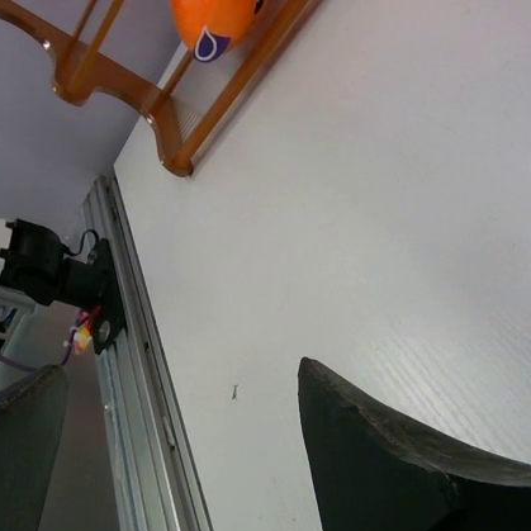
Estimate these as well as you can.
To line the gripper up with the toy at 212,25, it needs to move 2.0cm to the right.
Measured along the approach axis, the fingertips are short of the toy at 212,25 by 42.8cm.
